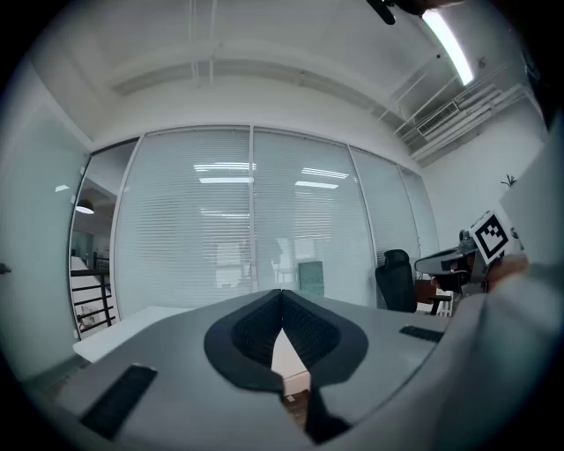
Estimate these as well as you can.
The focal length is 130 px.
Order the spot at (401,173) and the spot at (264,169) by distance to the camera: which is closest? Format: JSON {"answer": "spot at (264,169)"}
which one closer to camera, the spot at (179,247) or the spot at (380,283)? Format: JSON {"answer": "spot at (179,247)"}
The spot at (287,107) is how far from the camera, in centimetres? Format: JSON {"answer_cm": 129.5}
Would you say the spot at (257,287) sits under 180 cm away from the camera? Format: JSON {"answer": true}
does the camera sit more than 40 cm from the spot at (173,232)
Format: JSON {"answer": true}
